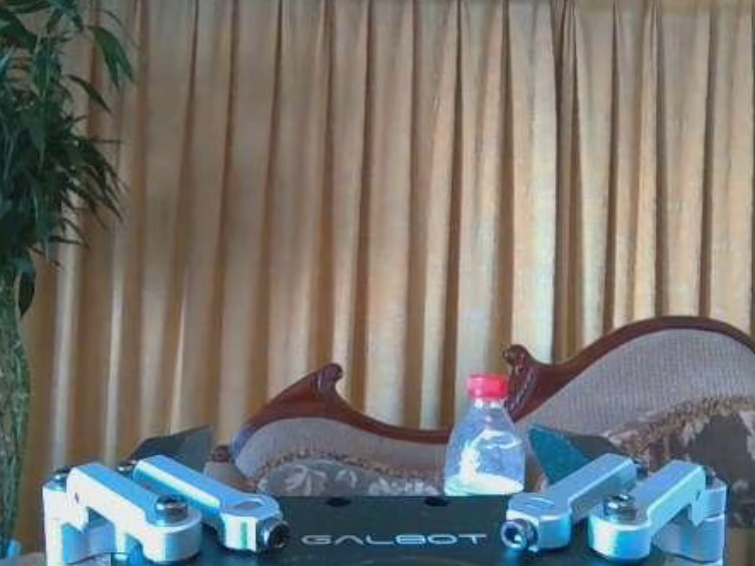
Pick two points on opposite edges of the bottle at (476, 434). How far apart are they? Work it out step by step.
Actual size ≈ 5.5 cm
Edge pixels: (452, 434), (518, 434)
Size in pixels = 518 − 452 = 66 px
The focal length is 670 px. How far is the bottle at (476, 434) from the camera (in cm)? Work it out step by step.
Distance from the camera = focal length × actual size / size in pixels = 670 × 5.5 / 66 = 55.8 cm
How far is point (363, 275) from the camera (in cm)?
259.5
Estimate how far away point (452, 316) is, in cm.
258.0
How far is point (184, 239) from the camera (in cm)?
260.6
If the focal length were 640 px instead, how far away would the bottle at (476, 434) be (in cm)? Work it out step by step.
Distance from the camera = focal length × actual size / size in pixels = 640 × 5.5 / 66 = 53.3 cm
